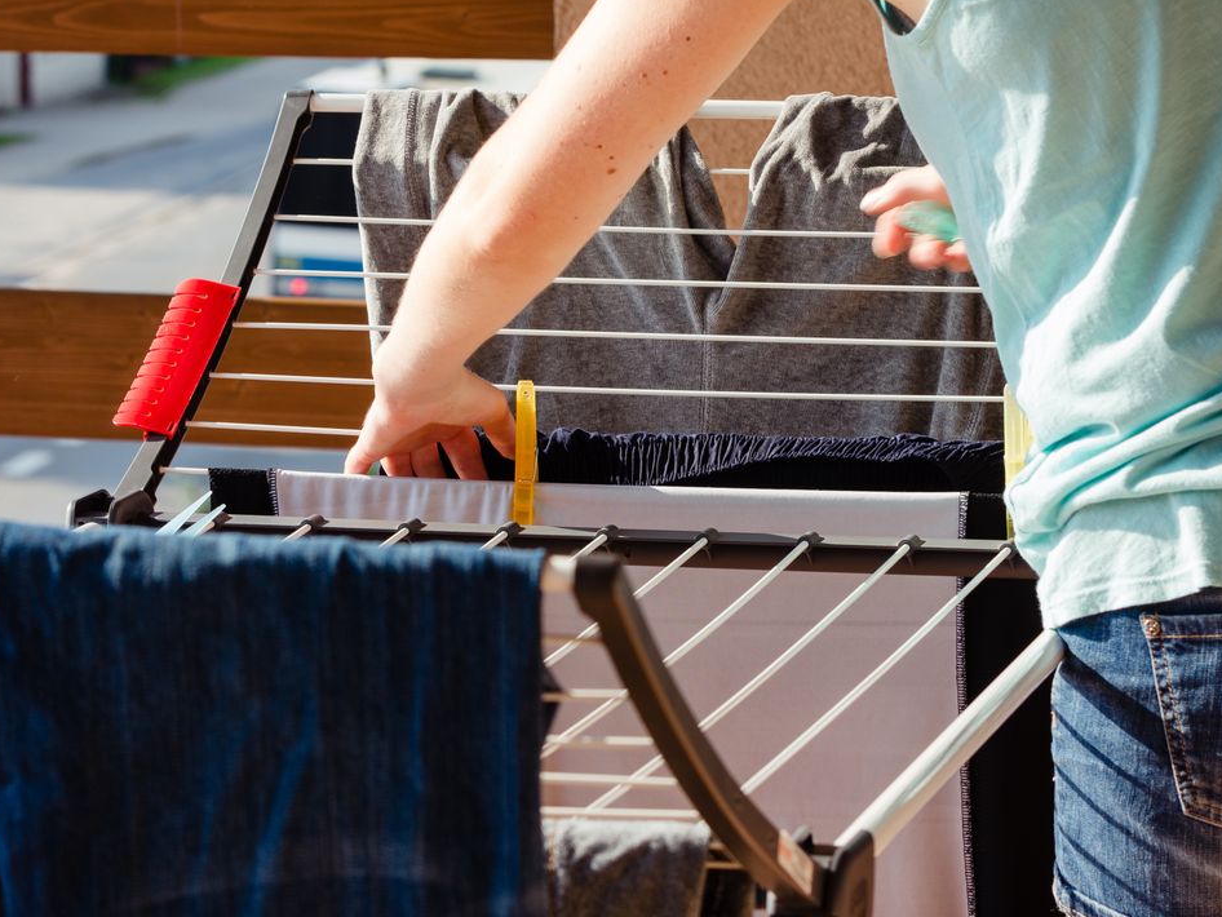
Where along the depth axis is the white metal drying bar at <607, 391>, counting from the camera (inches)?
Estimated at 69.0 inches.

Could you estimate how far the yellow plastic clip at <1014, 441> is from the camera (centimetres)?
I'd estimate 148.9 centimetres.

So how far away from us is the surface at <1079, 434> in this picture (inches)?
Approximately 49.1 inches.

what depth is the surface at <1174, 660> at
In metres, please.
I'd say 1.221 metres.

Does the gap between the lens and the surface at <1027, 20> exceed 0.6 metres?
Yep.

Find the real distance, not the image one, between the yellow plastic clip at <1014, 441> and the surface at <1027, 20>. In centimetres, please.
That's roughly 37.7 centimetres.

